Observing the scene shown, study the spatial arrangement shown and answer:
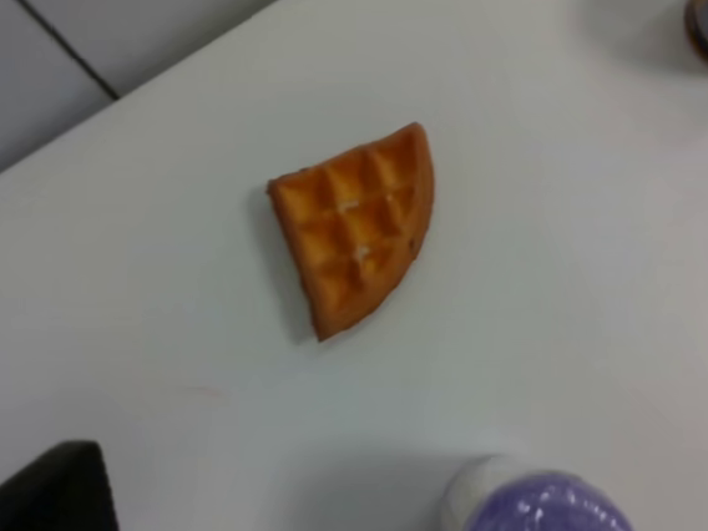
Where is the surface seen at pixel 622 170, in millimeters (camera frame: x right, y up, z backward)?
(147, 52, -415)

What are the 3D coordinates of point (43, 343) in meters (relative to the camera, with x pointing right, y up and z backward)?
(-0.167, -0.042, -0.414)

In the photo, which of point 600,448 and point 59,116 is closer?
point 600,448

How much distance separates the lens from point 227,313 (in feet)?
1.347

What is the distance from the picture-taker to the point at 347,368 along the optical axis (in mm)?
398

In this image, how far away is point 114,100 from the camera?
46.0 centimetres

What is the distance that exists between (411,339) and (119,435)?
6.30 inches

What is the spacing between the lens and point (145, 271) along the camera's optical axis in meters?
0.420

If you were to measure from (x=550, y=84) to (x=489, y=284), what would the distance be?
4.83 inches

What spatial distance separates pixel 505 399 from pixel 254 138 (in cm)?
20.1

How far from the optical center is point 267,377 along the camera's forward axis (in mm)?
400

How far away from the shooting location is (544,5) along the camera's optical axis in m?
0.443

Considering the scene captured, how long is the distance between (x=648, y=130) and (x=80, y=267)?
32.2cm

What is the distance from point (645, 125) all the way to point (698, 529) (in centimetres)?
21.2

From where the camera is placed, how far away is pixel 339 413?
0.392 metres

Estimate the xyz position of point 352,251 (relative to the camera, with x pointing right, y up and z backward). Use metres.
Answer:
(-0.001, 0.007, -0.363)

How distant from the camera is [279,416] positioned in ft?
1.293

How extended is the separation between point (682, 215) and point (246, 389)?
0.821 ft

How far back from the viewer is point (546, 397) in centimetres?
38.7

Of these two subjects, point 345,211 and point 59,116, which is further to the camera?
point 59,116
